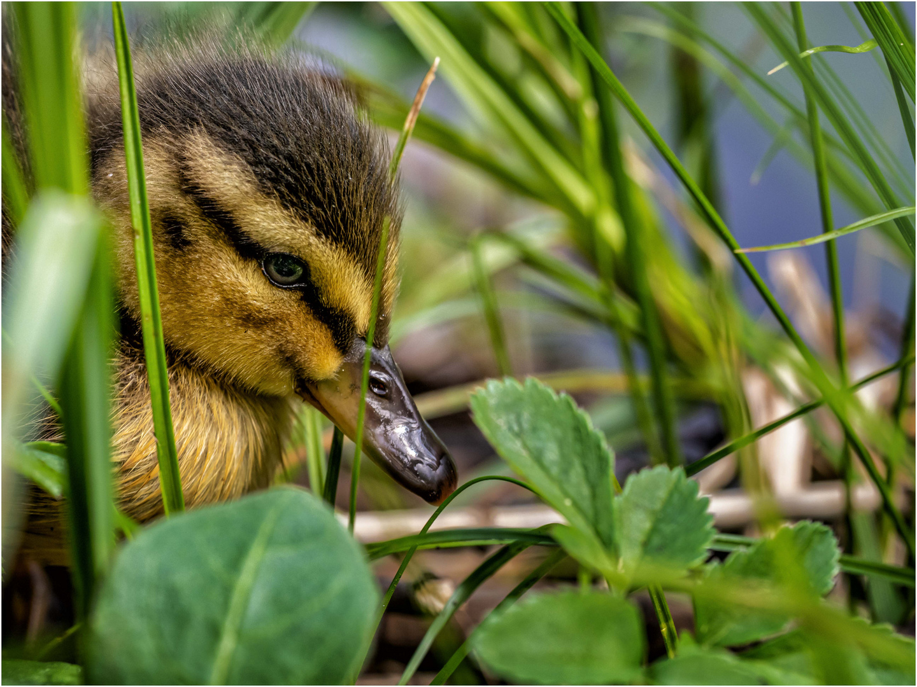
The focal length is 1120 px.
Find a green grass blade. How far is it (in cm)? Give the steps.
Pixel: (377, 289)
Endpoints: (348, 527), (435, 58)
Size in pixels = sqrt((435 - 348)**2 + (527 - 58)**2) = 477 px
Physical size ~ 5.9 cm
Depth = focal length * physical size / size in pixels = 1120 * 5.9 / 477 = 13.9 cm
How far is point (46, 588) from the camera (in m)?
0.187
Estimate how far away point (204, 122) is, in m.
0.163
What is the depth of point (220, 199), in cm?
16.1
